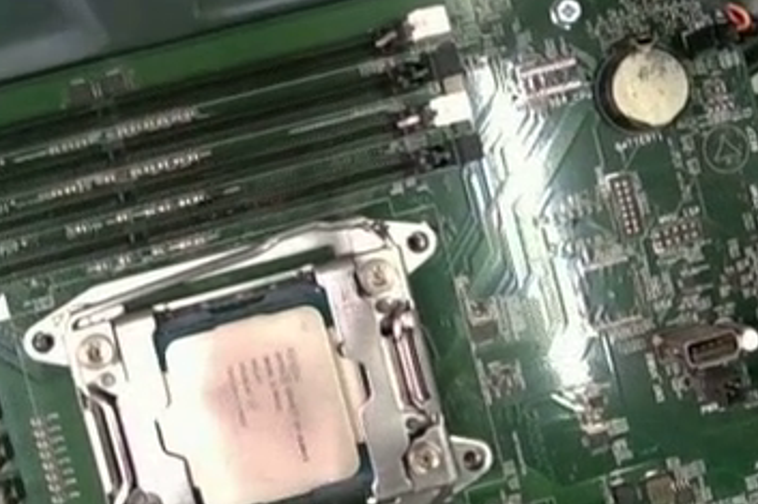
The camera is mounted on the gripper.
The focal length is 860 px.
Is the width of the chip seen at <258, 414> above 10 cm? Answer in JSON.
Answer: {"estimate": false}
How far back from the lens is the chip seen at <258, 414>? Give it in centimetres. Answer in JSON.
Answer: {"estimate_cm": 20.1}
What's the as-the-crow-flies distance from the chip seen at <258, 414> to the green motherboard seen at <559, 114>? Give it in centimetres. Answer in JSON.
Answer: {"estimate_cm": 10.6}
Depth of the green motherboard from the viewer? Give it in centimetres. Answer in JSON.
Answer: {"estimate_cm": 21.5}
